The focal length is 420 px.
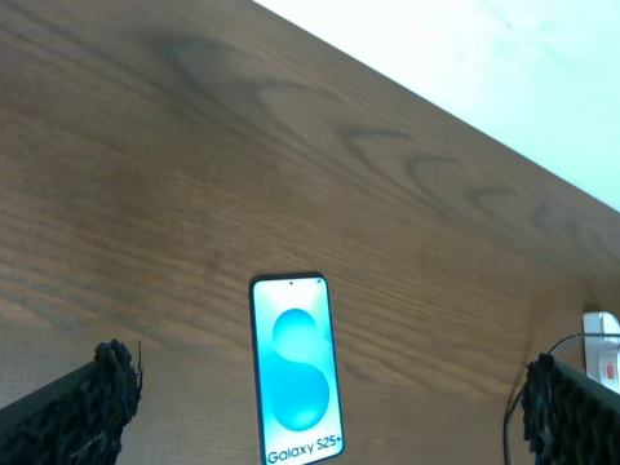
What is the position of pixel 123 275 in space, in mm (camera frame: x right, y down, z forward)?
(-141, 33, 324)

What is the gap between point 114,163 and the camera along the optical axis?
0.339 metres

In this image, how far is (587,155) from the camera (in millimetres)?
596

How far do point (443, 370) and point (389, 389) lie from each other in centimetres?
7.9

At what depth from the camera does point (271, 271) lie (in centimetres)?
38.2

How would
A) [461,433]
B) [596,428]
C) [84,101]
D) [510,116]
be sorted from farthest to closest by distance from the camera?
[510,116] → [461,433] → [84,101] → [596,428]

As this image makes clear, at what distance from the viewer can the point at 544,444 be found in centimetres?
8.9

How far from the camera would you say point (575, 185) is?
0.674m

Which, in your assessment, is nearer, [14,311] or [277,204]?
[14,311]

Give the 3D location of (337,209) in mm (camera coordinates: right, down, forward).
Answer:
(29, -23, 432)

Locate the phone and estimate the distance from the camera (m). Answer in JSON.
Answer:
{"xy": [296, 368], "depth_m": 0.364}

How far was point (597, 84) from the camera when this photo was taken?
470mm

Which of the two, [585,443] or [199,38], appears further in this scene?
[199,38]

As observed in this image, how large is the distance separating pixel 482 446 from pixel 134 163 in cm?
45.9

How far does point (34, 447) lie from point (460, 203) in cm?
51.8

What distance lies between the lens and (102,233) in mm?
324

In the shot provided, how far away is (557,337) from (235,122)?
510mm

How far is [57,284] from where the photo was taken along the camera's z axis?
0.303 meters
